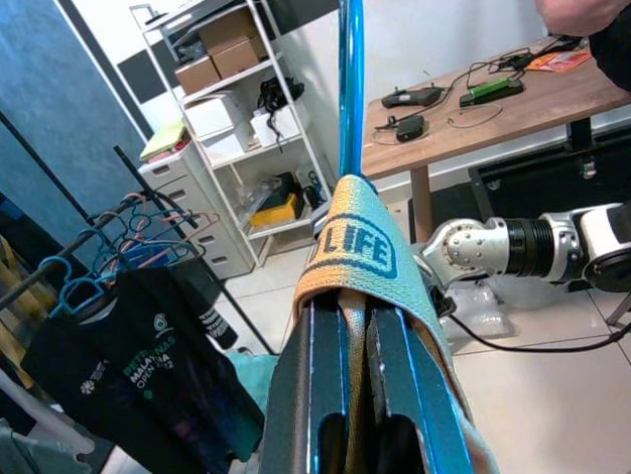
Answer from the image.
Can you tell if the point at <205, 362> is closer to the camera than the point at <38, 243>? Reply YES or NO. NO.
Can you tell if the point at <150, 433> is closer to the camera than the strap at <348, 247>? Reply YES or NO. NO.
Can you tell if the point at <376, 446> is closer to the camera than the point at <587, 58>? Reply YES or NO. YES.
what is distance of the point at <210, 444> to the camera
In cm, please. 102.8 cm or so.
